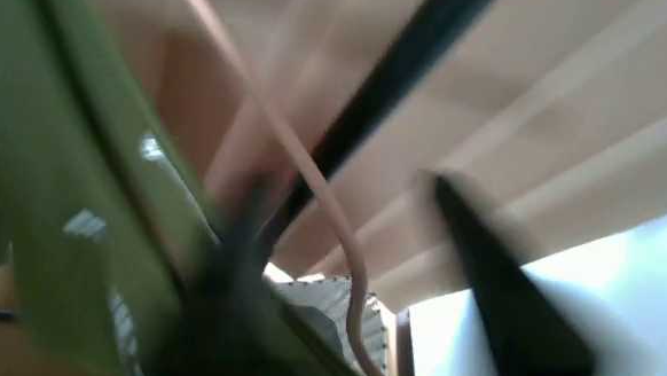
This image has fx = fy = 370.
**pixel column 558, row 75 vs pixel column 501, row 183, which is further away
Reply in plain English.**
Pixel column 501, row 183 is more distant.

**pixel column 662, row 119 vs pixel column 331, row 61, which is further away
Reply in plain English.**
Pixel column 662, row 119 is more distant.

**pixel column 555, row 159 vs pixel column 632, row 96, which is further away
Reply in plain English.**
Pixel column 555, row 159 is more distant.

**Judging from the image, how far is pixel column 572, row 138 from pixel column 662, row 119? Reply in plain English.**
The distance is about 10.3 cm.

**depth of pixel column 572, row 138
Reply in plain English.**
It's about 56.4 cm away.

